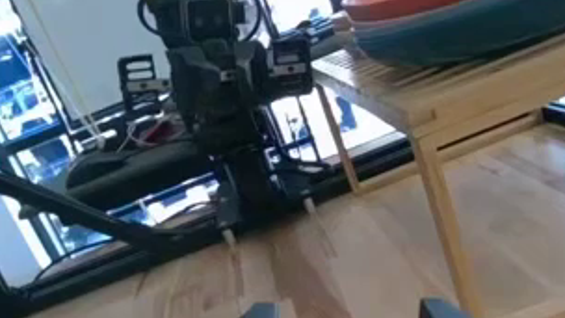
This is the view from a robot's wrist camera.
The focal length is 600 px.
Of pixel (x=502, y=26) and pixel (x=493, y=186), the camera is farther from pixel (x=493, y=186).
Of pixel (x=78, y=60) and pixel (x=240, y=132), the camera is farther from pixel (x=78, y=60).
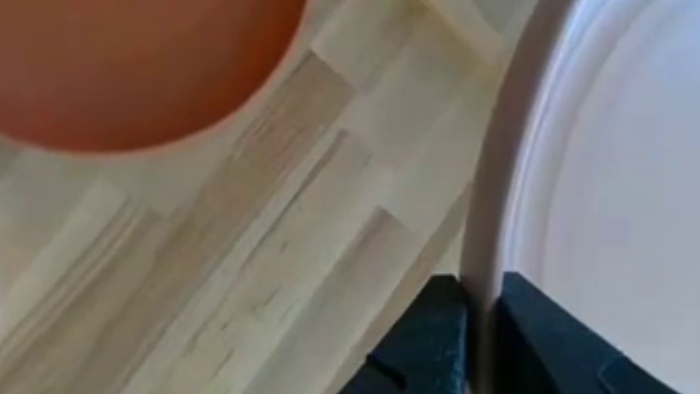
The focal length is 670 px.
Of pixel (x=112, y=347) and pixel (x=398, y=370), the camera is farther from pixel (x=112, y=347).
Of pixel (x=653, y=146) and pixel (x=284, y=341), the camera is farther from pixel (x=284, y=341).
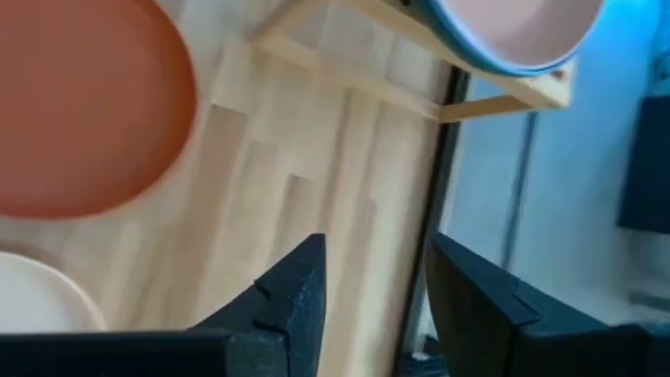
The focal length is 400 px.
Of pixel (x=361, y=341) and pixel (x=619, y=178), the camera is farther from pixel (x=619, y=178).
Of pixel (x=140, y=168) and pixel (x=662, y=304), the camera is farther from pixel (x=662, y=304).
